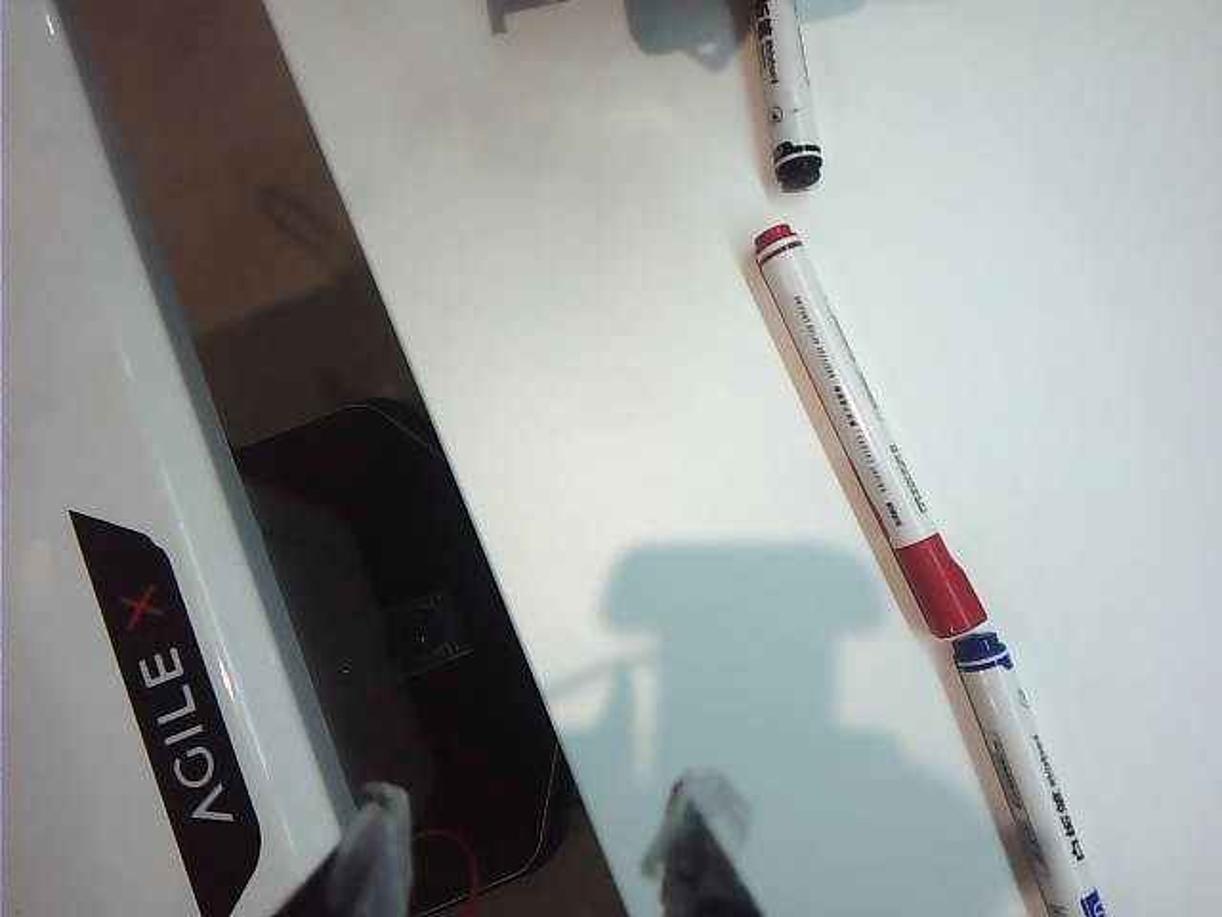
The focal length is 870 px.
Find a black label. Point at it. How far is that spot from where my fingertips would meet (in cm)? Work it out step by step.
Where the fingertips would meet: pixel (540, 794), depth ~ 9.6 cm
Black label: pixel (153, 726), depth ~ 28.8 cm
Ahead = object depth - fingertip depth = 28.8 - 9.6 = 19.2 cm
Right of the fingertips ~ -14.6 cm
Down from the fingertips ~ 5.2 cm
Straight-line distance = sqrt(ahead**2 + right**2 + down**2) = sqrt(19.2**2 + (-14.6)**2 + 5.2**2) = 24.7 cm
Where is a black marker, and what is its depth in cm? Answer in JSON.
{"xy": [787, 96], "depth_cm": 30.2}
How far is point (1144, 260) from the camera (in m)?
0.299
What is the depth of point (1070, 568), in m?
0.288
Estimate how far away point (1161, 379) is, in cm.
29.5
